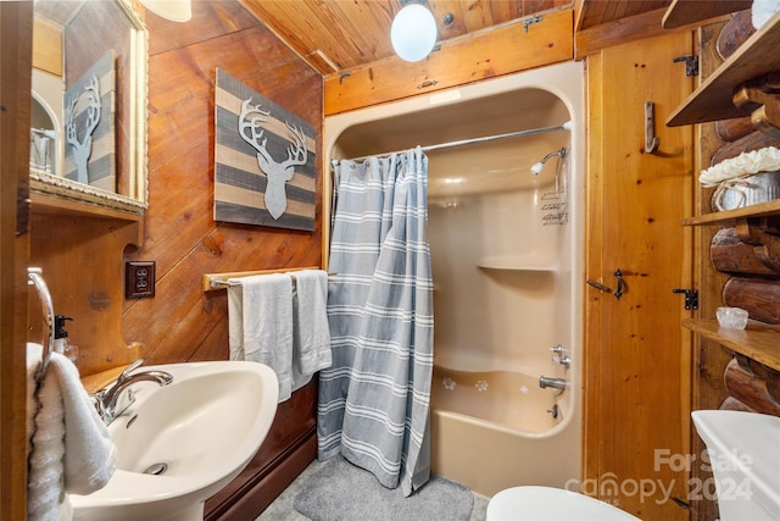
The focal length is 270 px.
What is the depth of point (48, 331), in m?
0.319
